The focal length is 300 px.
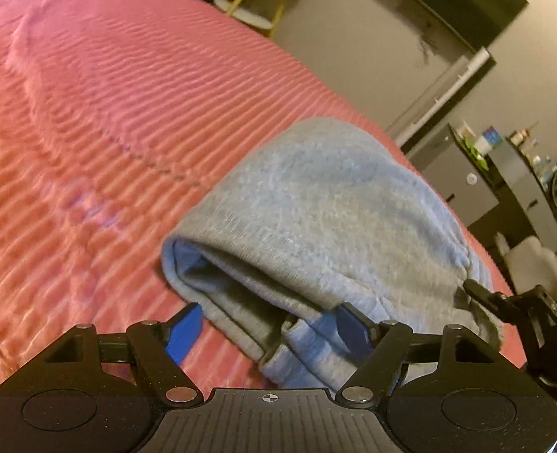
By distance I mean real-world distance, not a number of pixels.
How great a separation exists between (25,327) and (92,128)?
0.164 metres

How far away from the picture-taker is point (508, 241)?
1242 mm

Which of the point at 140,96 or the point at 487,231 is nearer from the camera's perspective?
the point at 140,96

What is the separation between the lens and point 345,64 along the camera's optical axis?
1576mm

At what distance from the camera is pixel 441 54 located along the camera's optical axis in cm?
129.2

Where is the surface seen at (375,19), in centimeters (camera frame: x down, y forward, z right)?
(-117.6, 134.4, 55.4)

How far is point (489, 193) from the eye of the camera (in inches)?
45.72

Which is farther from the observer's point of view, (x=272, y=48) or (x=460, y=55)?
(x=460, y=55)

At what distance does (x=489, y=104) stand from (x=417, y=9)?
64.6cm

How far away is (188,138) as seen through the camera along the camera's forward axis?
25.6 centimetres

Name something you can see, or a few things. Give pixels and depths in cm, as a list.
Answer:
- pink bed (79, 122): 19.8 cm

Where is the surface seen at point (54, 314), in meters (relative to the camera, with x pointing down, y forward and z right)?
(0.048, 0.127, -0.123)

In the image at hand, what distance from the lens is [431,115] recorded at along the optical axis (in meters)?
1.271

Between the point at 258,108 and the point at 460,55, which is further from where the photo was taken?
the point at 460,55

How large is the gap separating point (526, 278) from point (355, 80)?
1.429 metres

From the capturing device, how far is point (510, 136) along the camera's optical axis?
1.234 meters

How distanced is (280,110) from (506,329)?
2.012 ft

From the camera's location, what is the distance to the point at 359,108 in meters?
1.690
